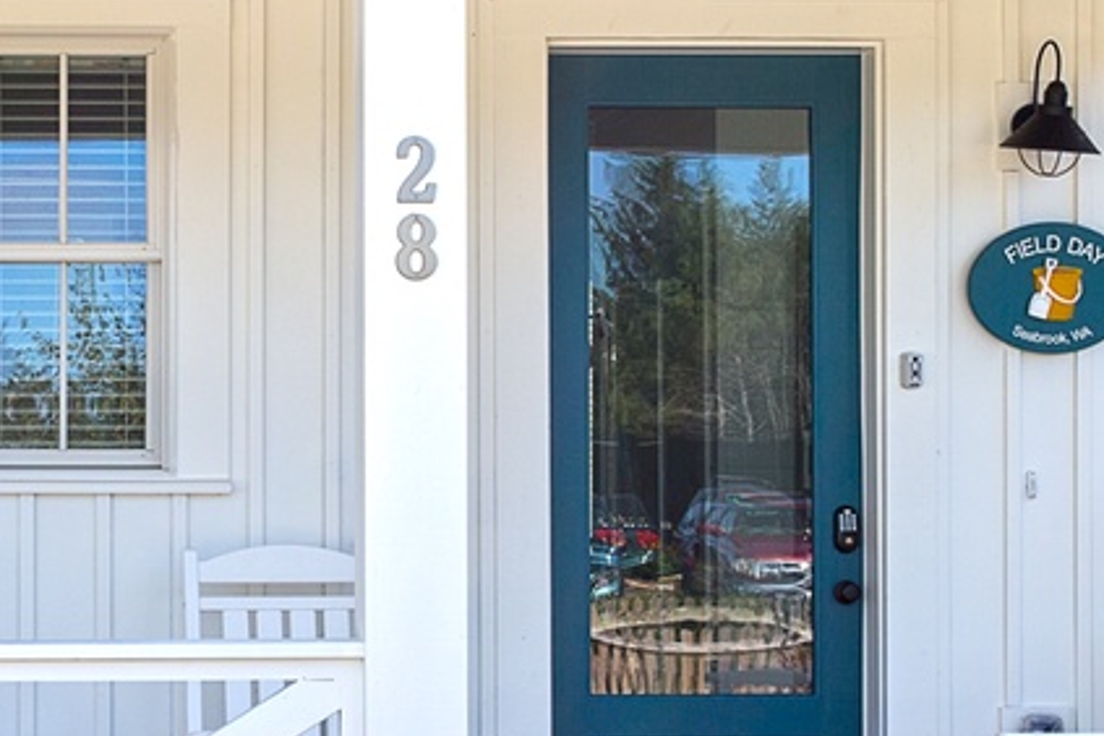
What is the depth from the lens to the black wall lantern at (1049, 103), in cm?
657.0
